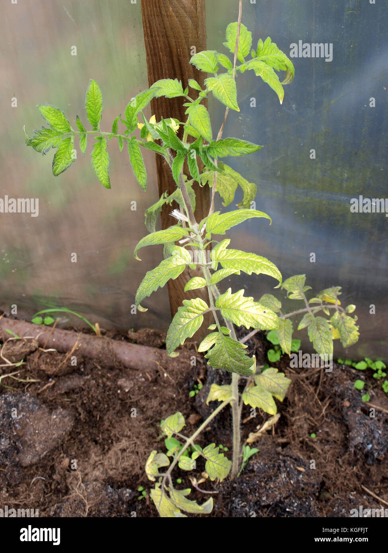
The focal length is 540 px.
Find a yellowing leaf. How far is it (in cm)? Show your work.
Pixel: (189, 503)
Edge pixels: (170, 493), (211, 510)
Size in pixels = √((211 - 170)² + (510 - 493)²) = 44 px
True size ≈ 5.5 cm
Distance from the camera = focal length × true size / size in pixels = 540 × 5.5 / 44 = 67.5 cm
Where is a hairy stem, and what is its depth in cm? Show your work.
Pixel: (190, 442)
Edge pixels: (158, 506), (228, 399)
Size in pixels = √((228 - 158)² + (506 - 399)²) = 128 px
True size ≈ 16.0 cm
Distance from the camera = focal length × true size / size in pixels = 540 × 16.0 / 128 = 67.5 cm
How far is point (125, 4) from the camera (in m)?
0.687
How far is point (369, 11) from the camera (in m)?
0.649
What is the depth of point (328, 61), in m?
0.680
